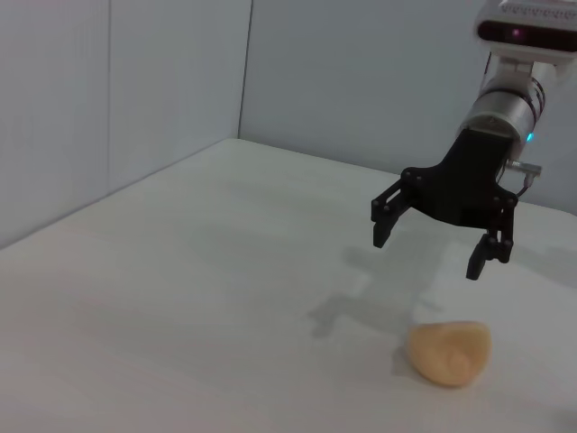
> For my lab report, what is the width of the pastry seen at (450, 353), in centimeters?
6.5
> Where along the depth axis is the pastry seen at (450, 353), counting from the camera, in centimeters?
42.7
